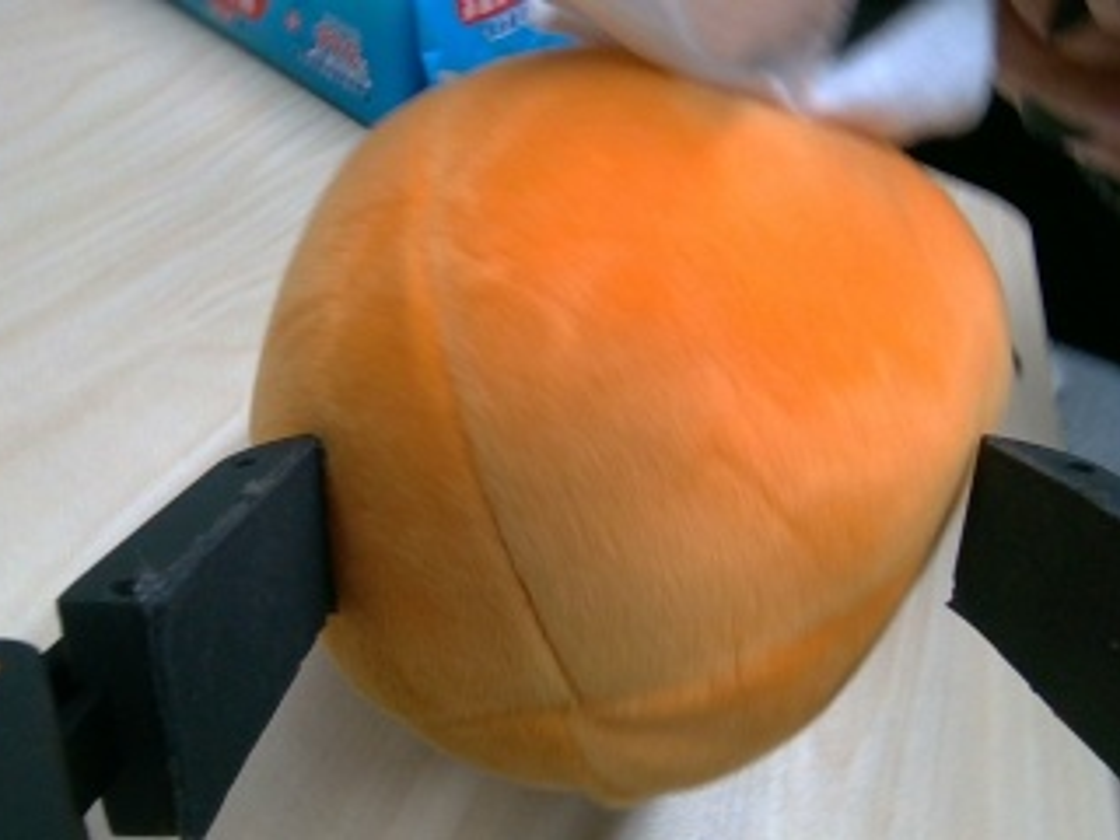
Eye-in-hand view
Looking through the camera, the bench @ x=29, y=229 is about 208 millimeters away.
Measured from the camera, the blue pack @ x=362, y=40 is 264 millimeters away.
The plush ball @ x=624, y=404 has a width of 81 millimeters.
